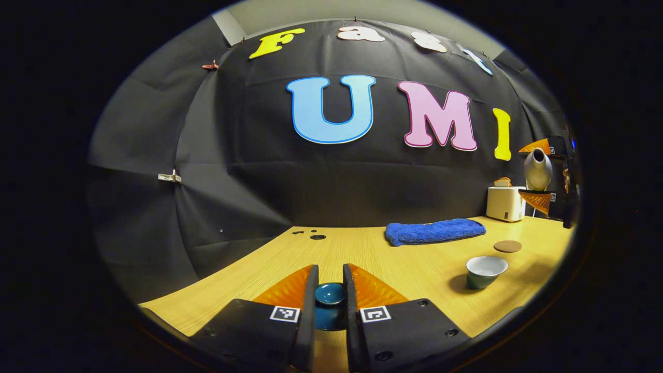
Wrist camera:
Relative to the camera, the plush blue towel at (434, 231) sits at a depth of 45 centimeters.
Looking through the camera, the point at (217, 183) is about 55 centimeters away.
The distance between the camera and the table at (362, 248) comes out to 44 centimeters.
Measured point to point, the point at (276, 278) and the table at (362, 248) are 26 centimeters apart.
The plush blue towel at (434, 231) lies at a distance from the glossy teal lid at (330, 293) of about 49 centimeters.
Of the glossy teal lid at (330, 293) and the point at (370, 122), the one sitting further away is the point at (370, 122).
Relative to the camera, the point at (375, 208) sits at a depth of 63 centimeters.
